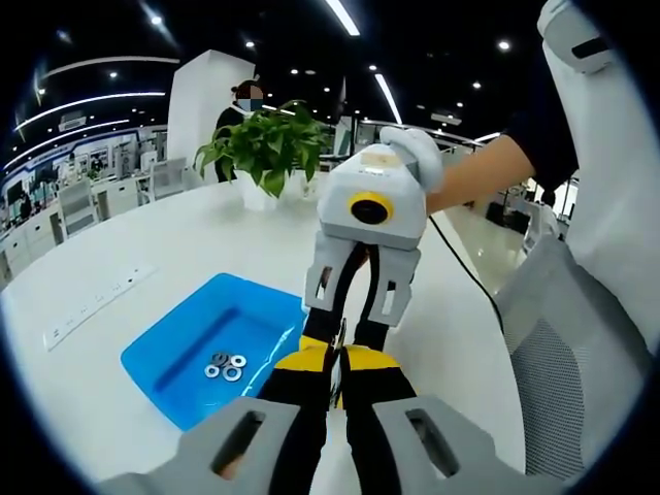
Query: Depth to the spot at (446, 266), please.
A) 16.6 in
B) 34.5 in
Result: A
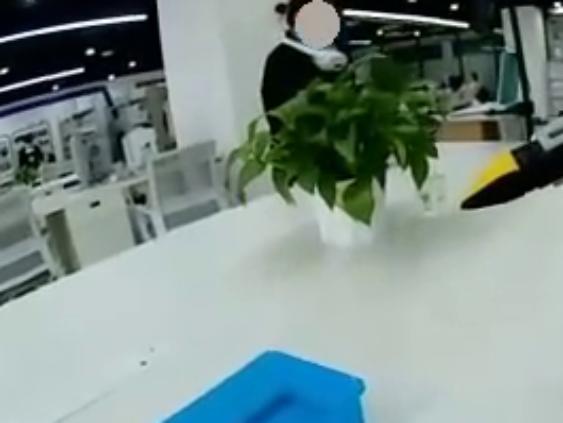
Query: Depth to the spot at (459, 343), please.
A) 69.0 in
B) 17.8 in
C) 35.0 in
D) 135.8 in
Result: B
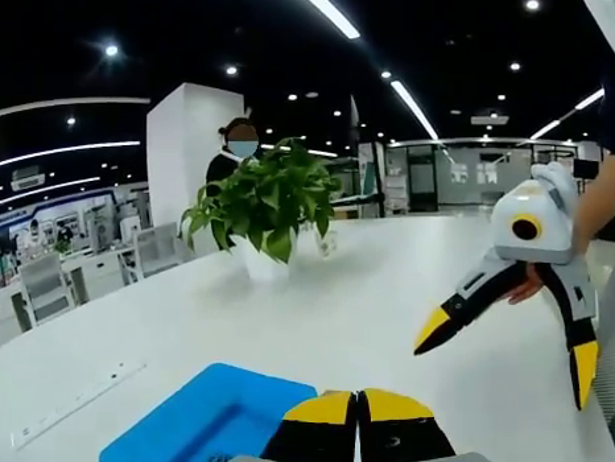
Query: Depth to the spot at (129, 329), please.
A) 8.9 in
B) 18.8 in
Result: B
